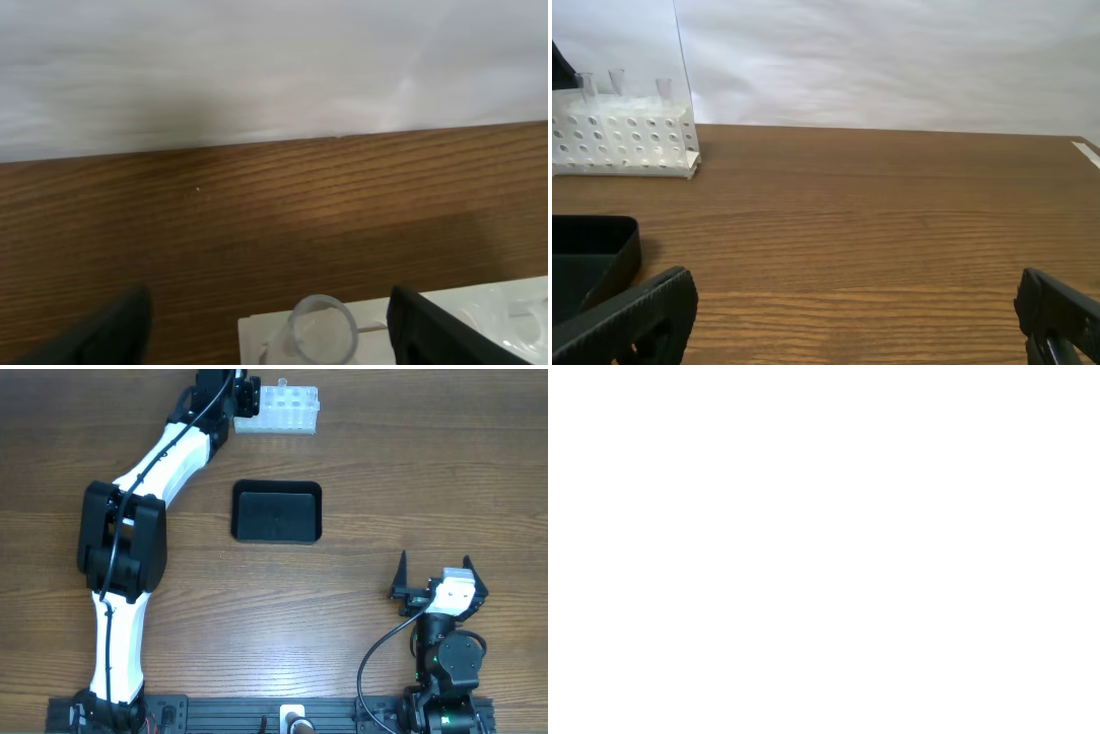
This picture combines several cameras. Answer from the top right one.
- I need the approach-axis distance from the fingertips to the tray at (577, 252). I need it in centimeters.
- About 14.0 centimeters
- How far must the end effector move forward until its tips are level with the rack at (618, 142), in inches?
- About 11.2 inches
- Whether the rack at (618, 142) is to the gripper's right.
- Nope
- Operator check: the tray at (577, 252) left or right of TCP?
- Left
